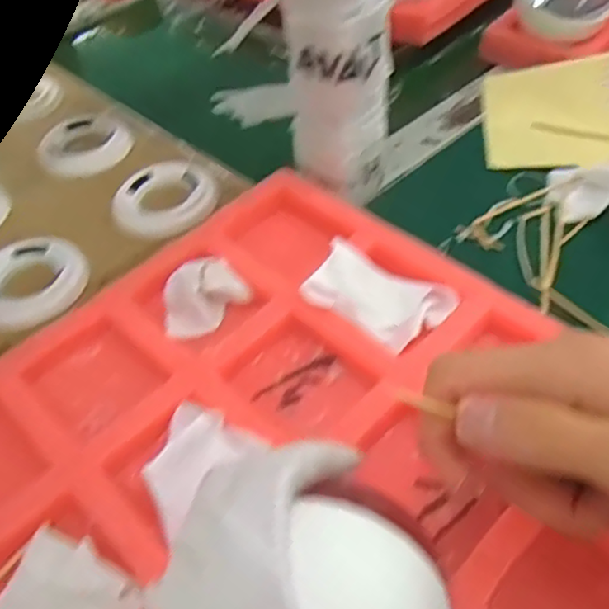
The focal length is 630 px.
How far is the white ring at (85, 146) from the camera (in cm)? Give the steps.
Opposite edges: (39, 161), (130, 131)
Physical size ≈ 7.6 cm
Apparent size = √((130 - 39)² + (161 - 131)²) = 96 px
Depth = focal length · physical size / apparent size = 630 · 7.6 / 96 = 49.9 cm
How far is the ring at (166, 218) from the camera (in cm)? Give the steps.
Opposite edges: (112, 199), (219, 199)
Physical size ≈ 7.4 cm
Apparent size = 219 - 112 = 107 px
Depth = focal length · physical size / apparent size = 630 · 7.4 / 107 = 43.6 cm
